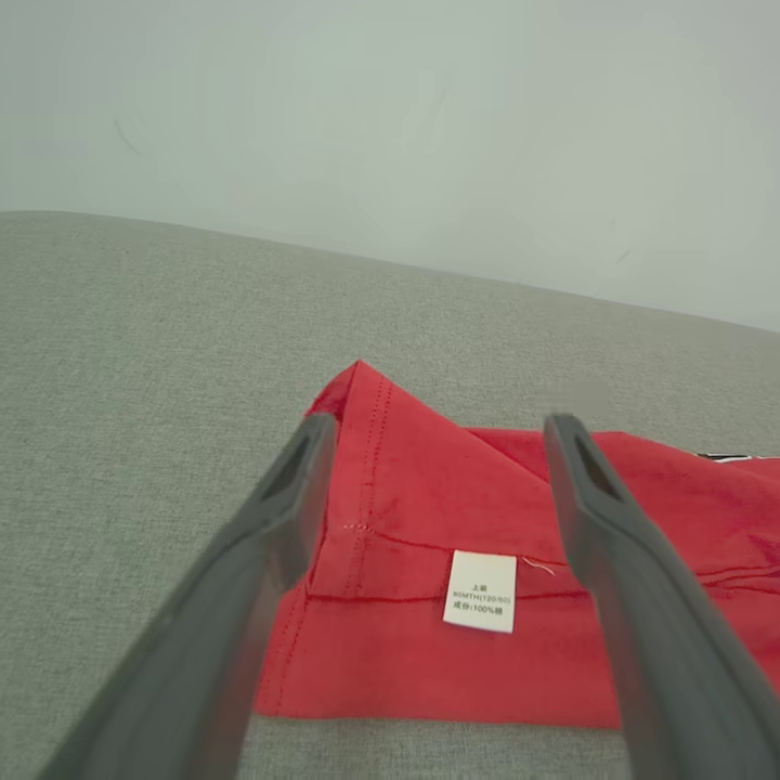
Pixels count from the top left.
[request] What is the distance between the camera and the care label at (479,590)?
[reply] I'd estimate 19.3 cm.
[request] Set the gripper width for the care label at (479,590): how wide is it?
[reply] About 2.5 cm, judging by the image.
